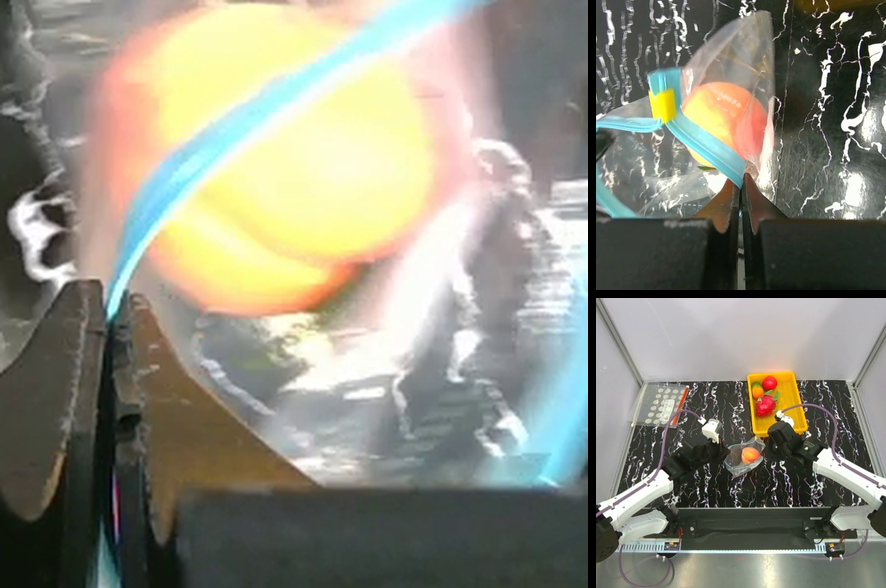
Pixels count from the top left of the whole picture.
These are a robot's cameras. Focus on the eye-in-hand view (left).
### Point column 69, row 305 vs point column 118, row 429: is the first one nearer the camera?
No

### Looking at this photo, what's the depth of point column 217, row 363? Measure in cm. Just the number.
33.2

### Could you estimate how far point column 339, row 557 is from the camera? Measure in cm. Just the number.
3.5

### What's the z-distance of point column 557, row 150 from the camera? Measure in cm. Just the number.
41.9

